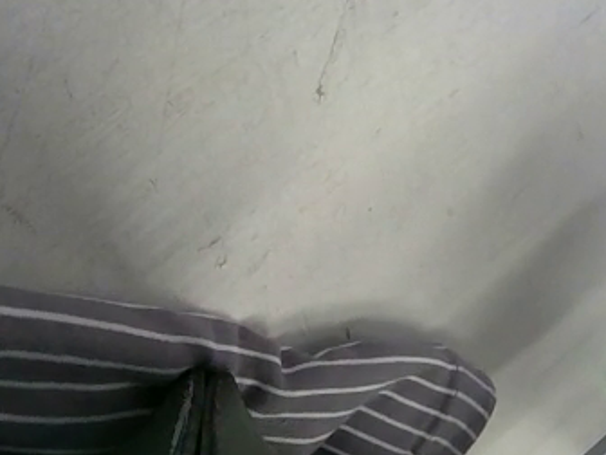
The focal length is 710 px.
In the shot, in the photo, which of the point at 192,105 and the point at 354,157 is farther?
the point at 354,157

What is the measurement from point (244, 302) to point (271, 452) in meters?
0.054

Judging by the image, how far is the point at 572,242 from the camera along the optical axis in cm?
22.3

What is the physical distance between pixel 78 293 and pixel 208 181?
30 mm

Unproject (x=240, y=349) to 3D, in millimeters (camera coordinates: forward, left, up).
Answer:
(144, 13, -25)

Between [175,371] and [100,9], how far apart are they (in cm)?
6.7

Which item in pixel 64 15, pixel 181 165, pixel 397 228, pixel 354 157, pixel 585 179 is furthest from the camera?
pixel 585 179

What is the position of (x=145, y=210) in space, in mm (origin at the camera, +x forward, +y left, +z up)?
(119, 27, 3)

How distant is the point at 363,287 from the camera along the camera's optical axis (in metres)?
0.169

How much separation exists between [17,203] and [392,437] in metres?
0.124

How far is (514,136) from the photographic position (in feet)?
0.574

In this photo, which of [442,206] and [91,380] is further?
[442,206]

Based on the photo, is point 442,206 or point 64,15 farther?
point 442,206

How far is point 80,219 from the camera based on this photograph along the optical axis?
0.368 ft

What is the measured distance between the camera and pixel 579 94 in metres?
0.182

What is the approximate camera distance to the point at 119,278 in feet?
0.403

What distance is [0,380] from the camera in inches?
4.25

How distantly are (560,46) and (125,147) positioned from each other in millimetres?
105

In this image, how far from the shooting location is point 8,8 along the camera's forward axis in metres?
0.090

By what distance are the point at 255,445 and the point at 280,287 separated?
0.184ft

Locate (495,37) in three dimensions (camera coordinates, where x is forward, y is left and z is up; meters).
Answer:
(0.152, -0.039, 0.038)

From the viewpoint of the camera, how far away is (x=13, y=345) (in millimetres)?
108

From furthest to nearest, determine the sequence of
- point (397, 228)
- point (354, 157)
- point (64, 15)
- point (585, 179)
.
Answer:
point (585, 179)
point (397, 228)
point (354, 157)
point (64, 15)
